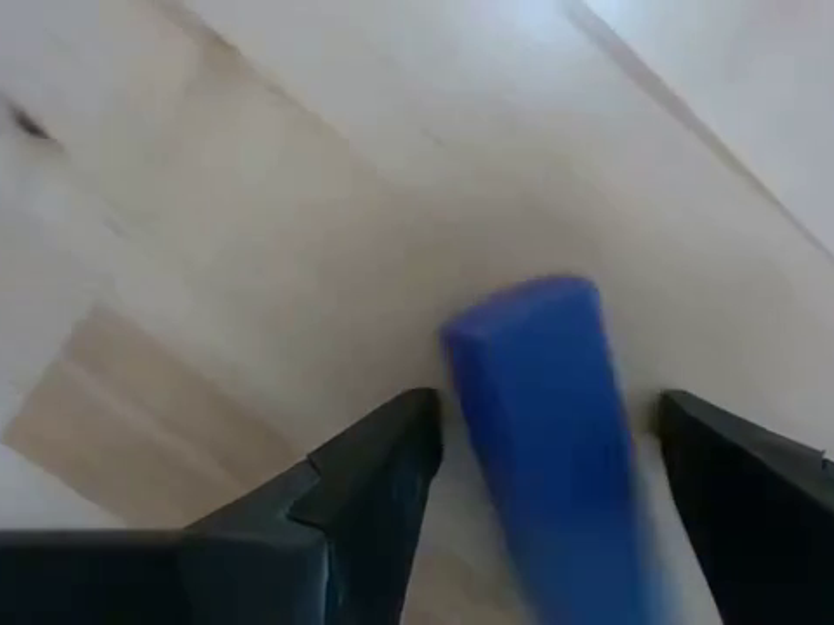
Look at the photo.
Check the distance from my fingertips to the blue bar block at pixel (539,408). 1.3 centimeters
